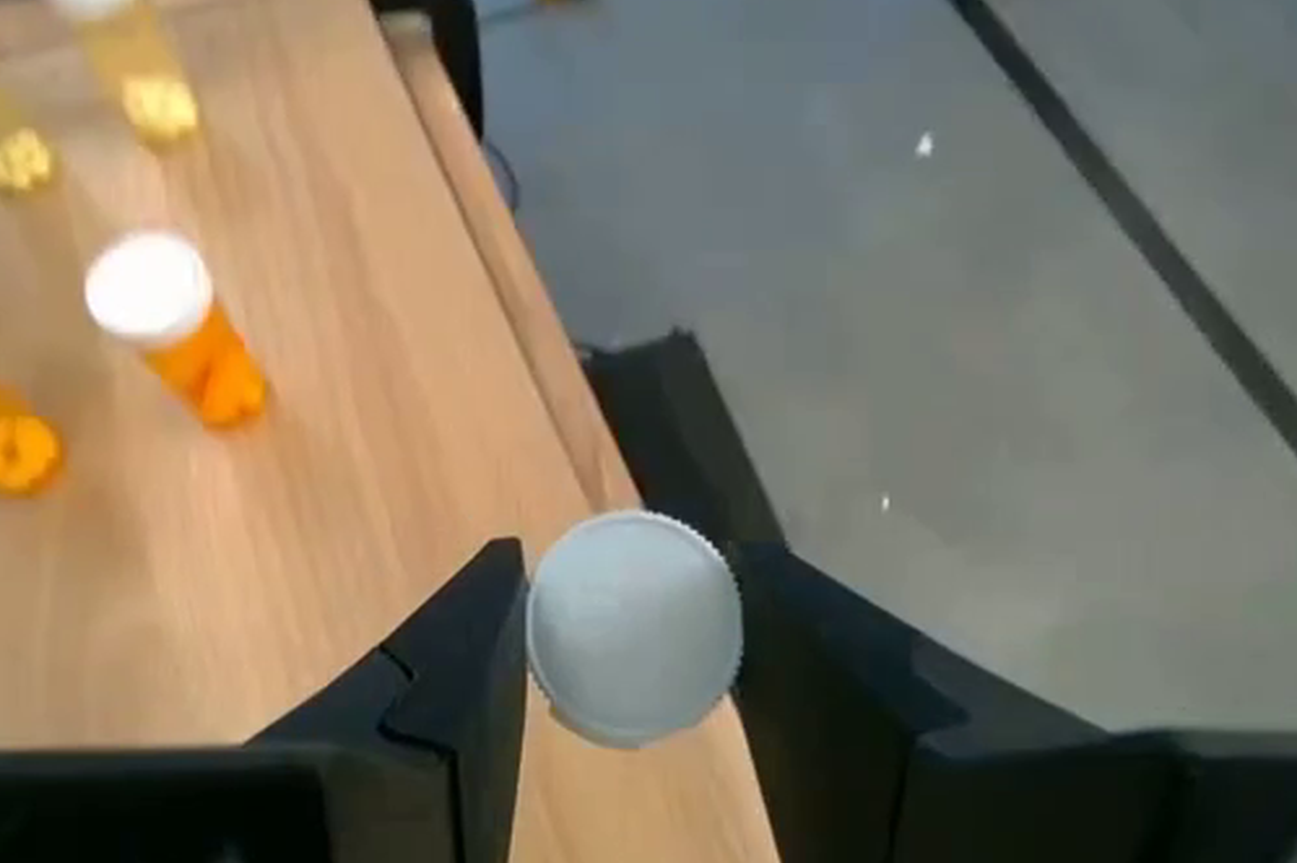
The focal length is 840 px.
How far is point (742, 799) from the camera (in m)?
0.213
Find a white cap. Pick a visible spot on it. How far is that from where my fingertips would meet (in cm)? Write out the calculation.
Where the fingertips would meet: pixel (633, 569), depth ≈ 10.9 cm
White cap: pixel (635, 609), depth ≈ 9.5 cm
Forward = object depth − fingertip depth = 9.5 − 10.9 = -1.4 cm
Right of the fingertips ≈ -0.1 cm
Down from the fingertips ≈ 0.2 cm
Distance = √(forward² + right² + down²) = √((-1.4)² + (-0.1)² + 0.2²) = 1.4 cm
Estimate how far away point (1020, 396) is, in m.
1.374
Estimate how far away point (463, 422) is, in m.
0.246
